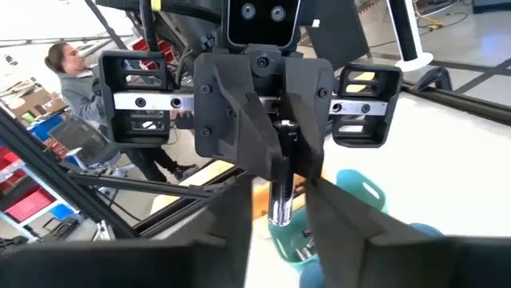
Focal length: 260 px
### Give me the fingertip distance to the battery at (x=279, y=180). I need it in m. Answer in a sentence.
From the end effector fingertips to the battery at (x=279, y=180) it is 0.004 m.

